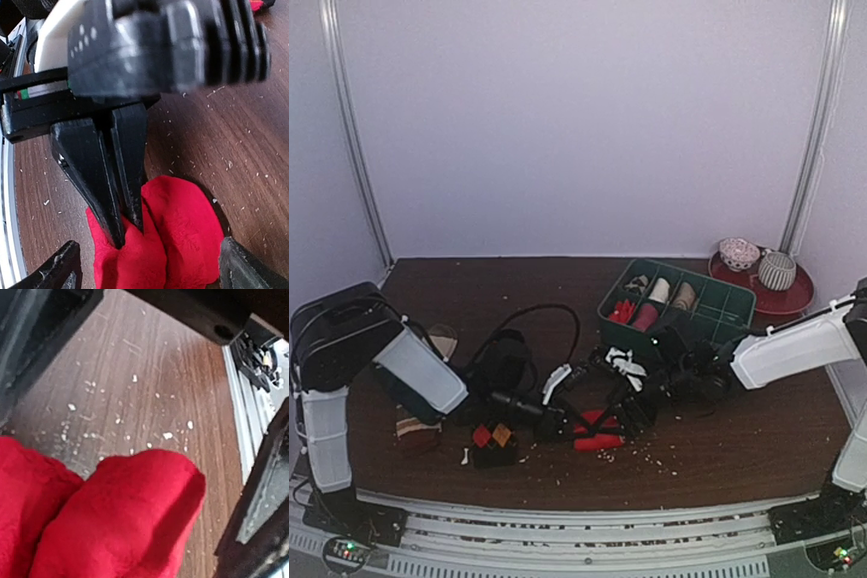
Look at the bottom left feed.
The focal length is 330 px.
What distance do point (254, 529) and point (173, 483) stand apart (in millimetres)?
29

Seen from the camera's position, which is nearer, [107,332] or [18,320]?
[18,320]

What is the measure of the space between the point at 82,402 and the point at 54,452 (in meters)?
0.04

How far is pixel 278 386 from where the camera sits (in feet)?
1.56

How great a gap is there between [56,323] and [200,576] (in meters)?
0.14

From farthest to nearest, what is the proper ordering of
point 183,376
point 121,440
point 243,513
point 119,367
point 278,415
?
point 183,376, point 119,367, point 121,440, point 278,415, point 243,513

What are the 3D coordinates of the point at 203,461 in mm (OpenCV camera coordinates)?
(39, 18, 221)

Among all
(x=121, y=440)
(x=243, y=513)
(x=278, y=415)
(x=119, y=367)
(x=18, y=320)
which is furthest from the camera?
(x=119, y=367)

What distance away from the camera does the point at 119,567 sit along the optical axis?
0.09 m

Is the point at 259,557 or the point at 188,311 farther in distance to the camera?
the point at 188,311

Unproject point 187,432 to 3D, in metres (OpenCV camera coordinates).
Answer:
(0.028, -0.001, 0.222)

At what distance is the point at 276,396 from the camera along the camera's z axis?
44.2 centimetres

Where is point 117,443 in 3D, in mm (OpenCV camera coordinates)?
(-13, 5, 168)

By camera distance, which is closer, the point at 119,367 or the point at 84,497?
the point at 84,497

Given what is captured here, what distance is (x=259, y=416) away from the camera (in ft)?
1.15

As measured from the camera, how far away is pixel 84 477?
14.2 centimetres

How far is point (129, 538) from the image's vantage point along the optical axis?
8.9 centimetres

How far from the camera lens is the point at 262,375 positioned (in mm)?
404

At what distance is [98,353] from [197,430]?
8.9cm

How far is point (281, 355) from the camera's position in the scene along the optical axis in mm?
650

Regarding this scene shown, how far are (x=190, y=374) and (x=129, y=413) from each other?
0.10 meters

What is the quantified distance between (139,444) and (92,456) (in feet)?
0.12

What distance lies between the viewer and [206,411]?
259 mm
